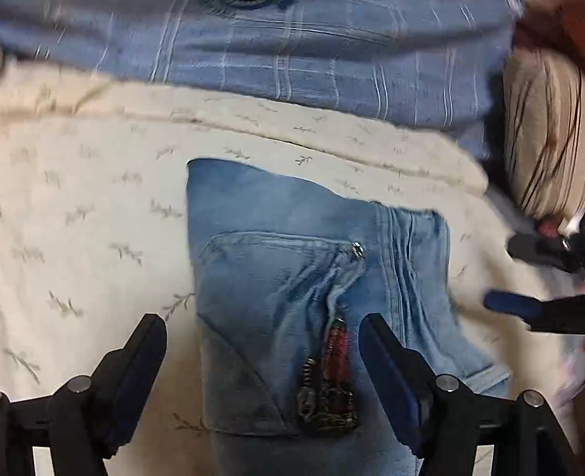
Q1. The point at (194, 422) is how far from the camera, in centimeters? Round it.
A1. That's 14 cm.

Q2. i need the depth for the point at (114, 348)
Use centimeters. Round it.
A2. Approximately 15 cm.

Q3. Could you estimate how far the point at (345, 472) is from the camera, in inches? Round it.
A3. 5 in, roughly.

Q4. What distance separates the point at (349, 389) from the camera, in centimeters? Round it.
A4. I'd estimate 14 cm.

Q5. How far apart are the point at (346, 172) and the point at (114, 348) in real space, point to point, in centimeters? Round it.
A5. That's roughly 26 cm.

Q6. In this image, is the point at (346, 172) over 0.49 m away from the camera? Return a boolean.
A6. false

